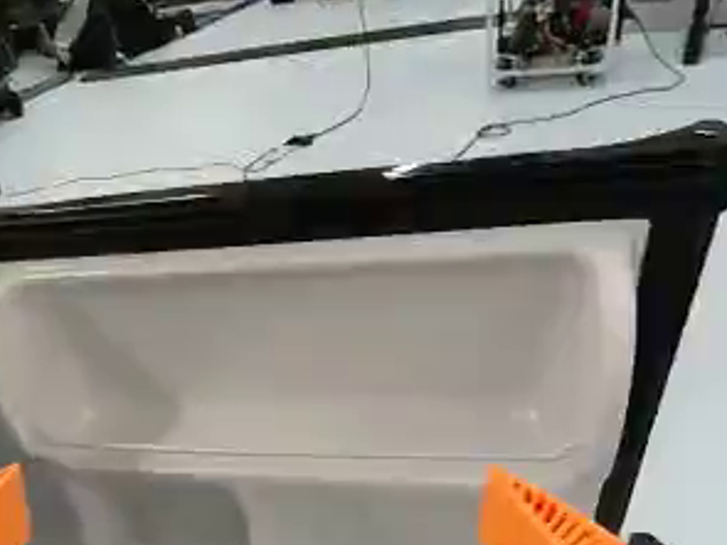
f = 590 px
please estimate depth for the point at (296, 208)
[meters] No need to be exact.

0.33 meters

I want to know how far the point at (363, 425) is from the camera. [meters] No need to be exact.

0.39 meters

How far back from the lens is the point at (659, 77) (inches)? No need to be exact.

115 inches

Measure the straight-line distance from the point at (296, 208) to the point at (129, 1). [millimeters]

5443 millimeters

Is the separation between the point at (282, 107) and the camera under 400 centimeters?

yes

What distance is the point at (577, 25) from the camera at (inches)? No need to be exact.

113 inches

